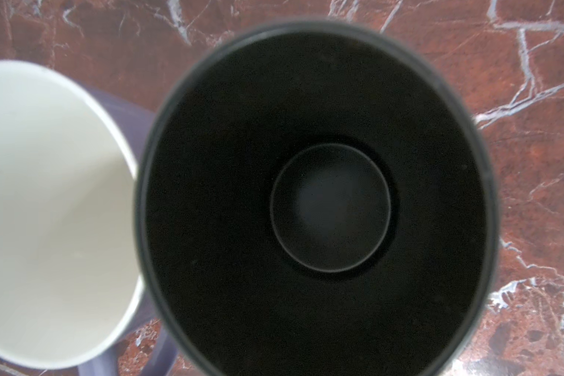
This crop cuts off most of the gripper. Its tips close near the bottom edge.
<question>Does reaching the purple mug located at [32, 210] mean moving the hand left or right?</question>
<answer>Left</answer>
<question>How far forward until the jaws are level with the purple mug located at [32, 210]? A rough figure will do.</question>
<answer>4 centimeters</answer>
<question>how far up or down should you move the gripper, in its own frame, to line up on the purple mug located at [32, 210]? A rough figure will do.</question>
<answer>4 centimeters up</answer>
